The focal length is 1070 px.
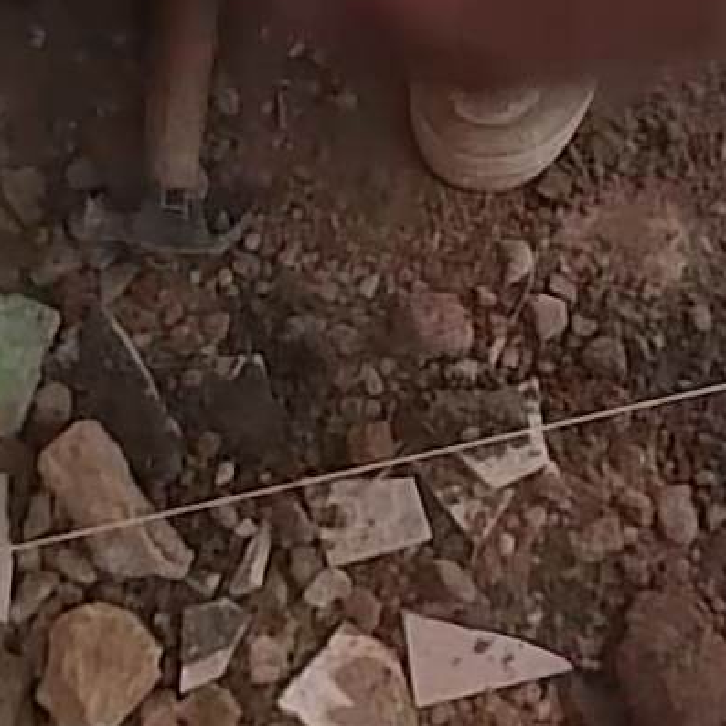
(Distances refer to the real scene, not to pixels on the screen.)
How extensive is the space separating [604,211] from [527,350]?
0.092 metres

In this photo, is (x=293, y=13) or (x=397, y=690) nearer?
(x=397, y=690)

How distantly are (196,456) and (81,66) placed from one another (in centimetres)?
24.1

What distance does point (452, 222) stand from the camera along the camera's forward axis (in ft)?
1.968

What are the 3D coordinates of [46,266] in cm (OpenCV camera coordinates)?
(-17.6, -5.4, 59.6)

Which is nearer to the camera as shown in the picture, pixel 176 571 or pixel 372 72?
pixel 176 571

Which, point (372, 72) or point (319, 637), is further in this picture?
point (372, 72)

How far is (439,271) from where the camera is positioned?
1.957 ft

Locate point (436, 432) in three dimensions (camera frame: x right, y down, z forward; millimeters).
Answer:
(38, 36, 567)

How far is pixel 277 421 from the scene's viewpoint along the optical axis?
0.581 meters

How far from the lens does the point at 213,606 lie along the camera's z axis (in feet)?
1.831

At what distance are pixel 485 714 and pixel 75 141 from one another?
1.266ft

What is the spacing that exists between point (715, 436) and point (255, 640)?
0.271 meters

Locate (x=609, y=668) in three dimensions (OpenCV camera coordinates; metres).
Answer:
(0.129, 0.159, 0.569)

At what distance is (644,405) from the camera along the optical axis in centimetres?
58.4

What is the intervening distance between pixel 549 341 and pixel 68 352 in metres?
0.263

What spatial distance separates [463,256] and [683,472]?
168 mm

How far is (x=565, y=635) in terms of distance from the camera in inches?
22.60

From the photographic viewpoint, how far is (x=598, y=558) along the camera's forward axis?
57.0 centimetres

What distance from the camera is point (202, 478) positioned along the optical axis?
57.7 cm

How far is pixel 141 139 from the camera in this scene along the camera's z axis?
589 mm
